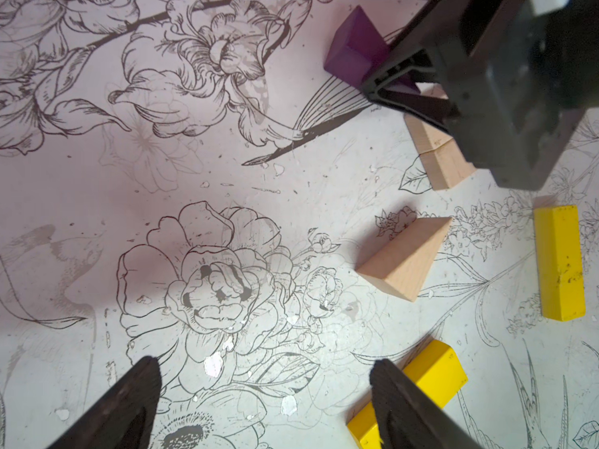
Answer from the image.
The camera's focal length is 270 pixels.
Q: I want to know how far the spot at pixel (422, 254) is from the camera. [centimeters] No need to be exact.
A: Depth: 18cm.
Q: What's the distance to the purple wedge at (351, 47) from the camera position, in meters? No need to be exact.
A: Roughly 0.17m.
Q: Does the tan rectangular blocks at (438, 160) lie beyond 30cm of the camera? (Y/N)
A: N
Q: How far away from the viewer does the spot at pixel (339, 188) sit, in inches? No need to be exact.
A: Roughly 8in.
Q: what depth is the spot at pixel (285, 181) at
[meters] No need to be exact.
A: The spot at pixel (285, 181) sits about 0.18m away.
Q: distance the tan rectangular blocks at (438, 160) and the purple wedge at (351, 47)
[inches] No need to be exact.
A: I'd say 4in.
